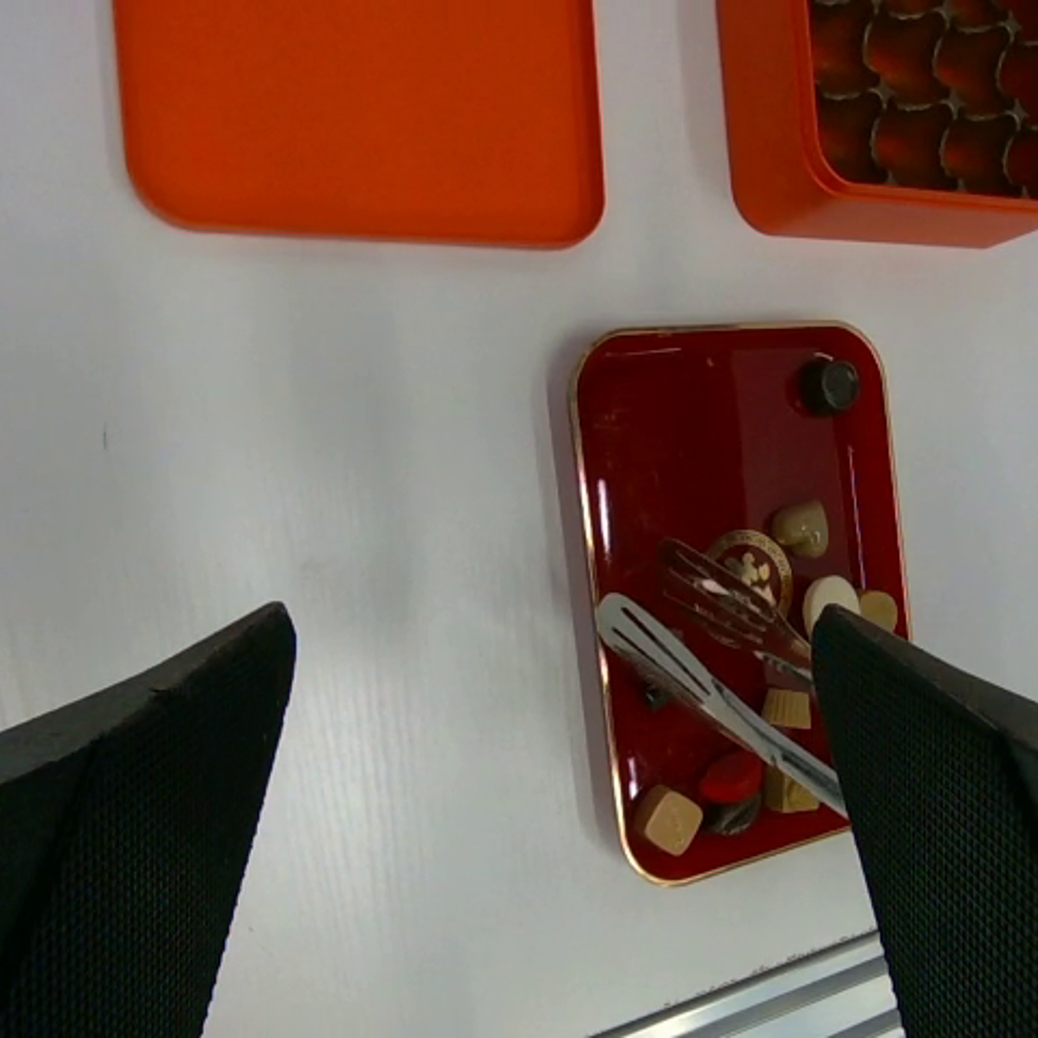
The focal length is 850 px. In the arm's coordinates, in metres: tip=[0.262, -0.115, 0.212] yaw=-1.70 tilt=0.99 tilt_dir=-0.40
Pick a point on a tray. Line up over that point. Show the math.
Tray: pixel (431, 120)
Going straight down, the gripper lands at: (364, 599)
Offset right in the picture ≈ 0.021 m
Offset up in the picture ≈ 0.193 m
Picture right, in the arm's axes = (cos(yaw), sin(yaw)) = (cos(-1.70), sin(-1.70)) = (-0.129, -0.992)
Picture up, in the arm's axes = (-sin(yaw), cos(yaw)) = (0.992, -0.129)
Move = offset right × picture right + offset up × picture up = 0.021 × (-0.129, -0.992) + 0.193 × (0.992, -0.129) = (0.189, -0.046) m
Goal = tip + move = (0.262, -0.115) + (0.189, -0.046) = (0.451, -0.161) m
Distance to move = √(0.189² + (-0.046)²) = 0.195 m
Lined up already (within 0.02 m)? 0.195 ≥ 0.02, so no
